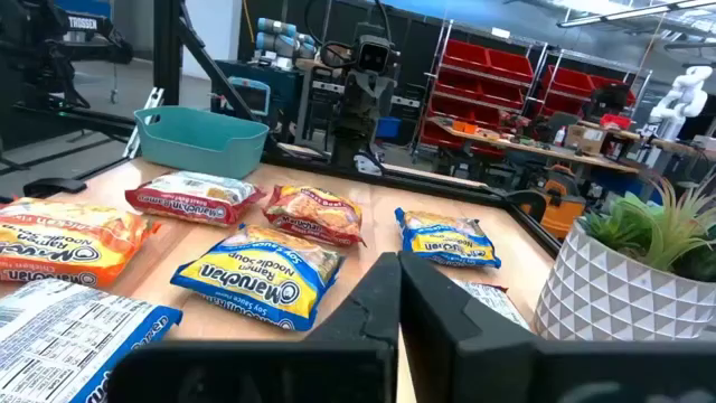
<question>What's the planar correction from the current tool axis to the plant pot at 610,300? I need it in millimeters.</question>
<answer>212 mm right; 138 mm down</answer>
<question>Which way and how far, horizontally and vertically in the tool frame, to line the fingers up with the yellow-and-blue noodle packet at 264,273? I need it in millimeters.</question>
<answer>99 mm left; 122 mm down</answer>
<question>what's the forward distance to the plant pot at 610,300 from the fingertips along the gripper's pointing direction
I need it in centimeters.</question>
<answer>17.3 cm</answer>
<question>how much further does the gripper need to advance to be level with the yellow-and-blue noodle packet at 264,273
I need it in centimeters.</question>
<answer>19.4 cm</answer>
